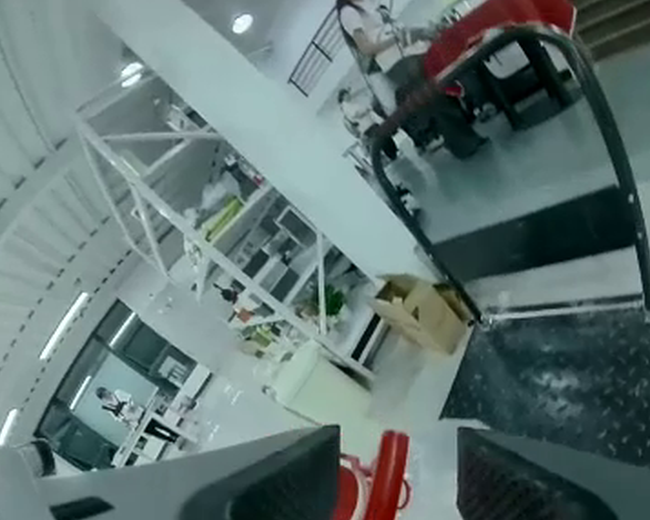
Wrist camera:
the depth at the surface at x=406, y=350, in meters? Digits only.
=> 1.294
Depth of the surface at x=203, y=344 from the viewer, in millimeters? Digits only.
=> 5335
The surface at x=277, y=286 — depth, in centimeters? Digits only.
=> 133.2
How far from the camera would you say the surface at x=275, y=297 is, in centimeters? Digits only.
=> 130.6
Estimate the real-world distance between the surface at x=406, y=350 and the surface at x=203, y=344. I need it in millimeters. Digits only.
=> 5099
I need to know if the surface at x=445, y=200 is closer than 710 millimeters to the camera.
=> Nope.
